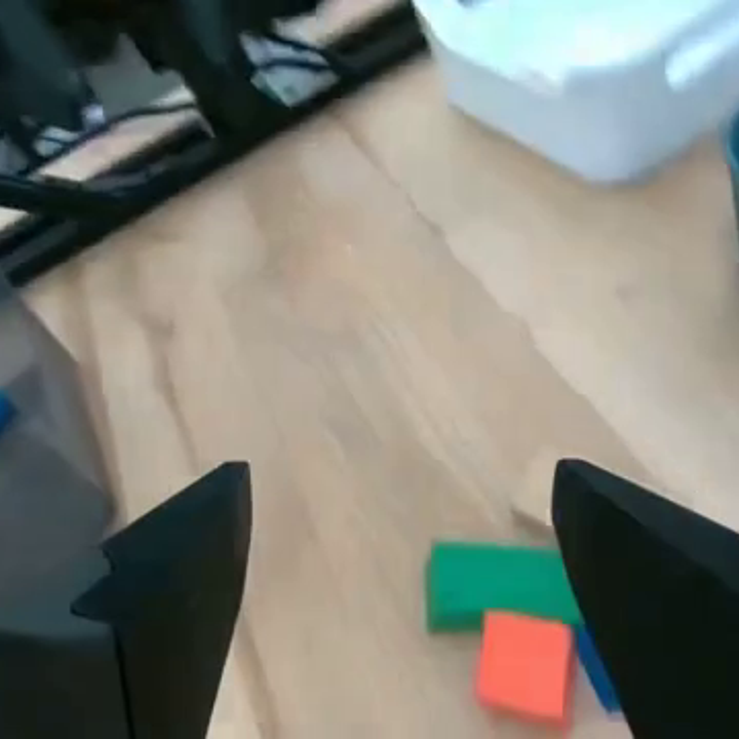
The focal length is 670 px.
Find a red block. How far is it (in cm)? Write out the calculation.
Pixel: (524, 664)
Edge pixels: (479, 662), (571, 675)
Apparent span = √((571 − 479)² + (675 − 662)²) = 93 px
True span ≈ 3.0 cm
Depth = focal length × true span ÷ apparent span = 670 × 3.0 ÷ 93 = 21.6 cm
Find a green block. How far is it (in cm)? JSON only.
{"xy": [497, 581], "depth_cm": 25.8}
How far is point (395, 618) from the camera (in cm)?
27.9
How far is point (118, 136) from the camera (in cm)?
63.2
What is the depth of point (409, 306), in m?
0.380
